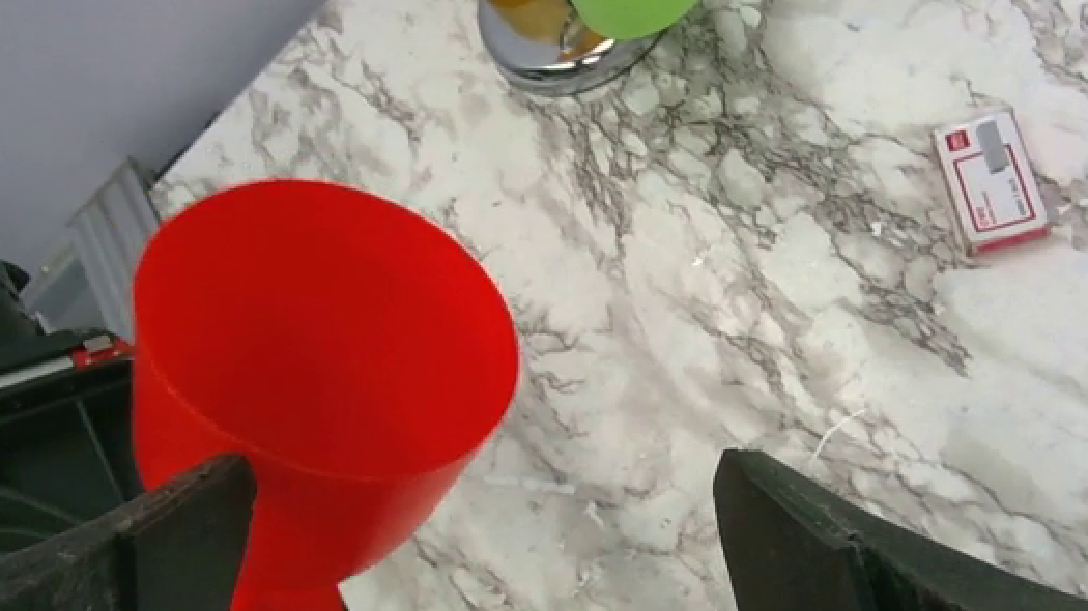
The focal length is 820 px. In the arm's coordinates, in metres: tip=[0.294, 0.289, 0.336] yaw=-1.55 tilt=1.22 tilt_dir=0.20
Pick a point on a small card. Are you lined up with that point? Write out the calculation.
Small card: at (989, 181)
Where the gripper would land if lowered vertically: (767, 557)
Offset right in the image ≈ 0.131 m
Offset up in the image ≈ 0.177 m
Image right, in the arm's axes = (cos(yaw), sin(yaw)) = (cos(-1.55), sin(-1.55)) = (0.021, -1.000)
Image up, in the arm's axes = (-sin(yaw), cos(yaw)) = (1.000, 0.021)
Move = offset right × image right + offset up × image up = 0.131 × (0.021, -1.000) + 0.177 × (1.000, 0.021) = (0.180, -0.127) m
New position = tip + move = (0.294, 0.289) + (0.180, -0.127) = (0.474, 0.162) m
Distance to move = √(0.180² + (-0.127)²) = 0.220 m
Lined up (within 0.02 m)? 0.220 ≥ 0.02, so no
